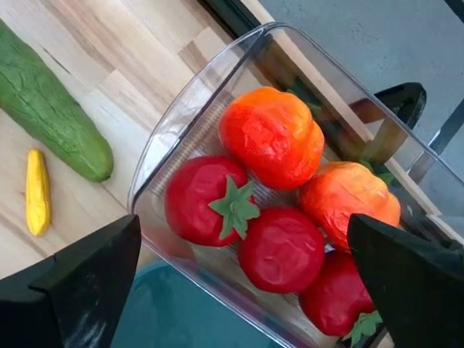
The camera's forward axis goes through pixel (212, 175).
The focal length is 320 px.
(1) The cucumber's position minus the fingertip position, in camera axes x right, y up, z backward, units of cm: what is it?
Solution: (-15.7, 9.8, -10.4)
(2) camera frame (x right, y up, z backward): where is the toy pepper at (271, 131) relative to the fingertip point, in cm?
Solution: (2.6, 4.8, -10.2)
